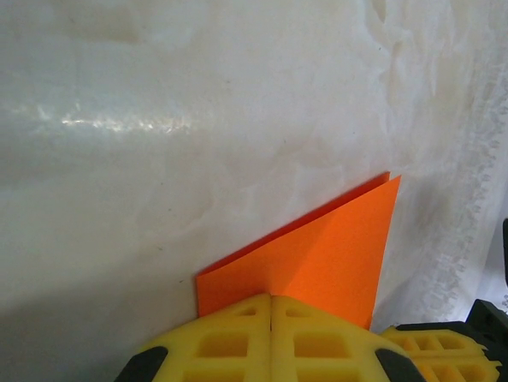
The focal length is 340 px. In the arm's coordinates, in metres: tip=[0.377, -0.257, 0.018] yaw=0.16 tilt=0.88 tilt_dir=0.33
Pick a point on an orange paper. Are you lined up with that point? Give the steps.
Orange paper: at (321, 259)
Where the gripper would land if it went straight down: (262, 307)
Error right in the picture ≈ 0.028 m
Error up in the picture ≈ 0.004 m
Picture right, in the arm's axes = (cos(yaw), sin(yaw)) = (cos(0.16), sin(0.16)) = (0.987, 0.159)
Picture up, in the arm's axes = (-sin(yaw), cos(yaw)) = (-0.159, 0.987)
Move = error right * picture right + error up * picture up = 0.028 * (0.987, 0.159) + 0.004 * (-0.159, 0.987) = (0.027, 0.008) m
Target = tip + move = (0.377, -0.257) + (0.027, 0.008) = (0.404, -0.249) m
Length of the move = sqrt(0.027^2 + 0.008^2) = 0.028 m
Lined up (within 0.02 m)? 0.028 >= 0.02, so no
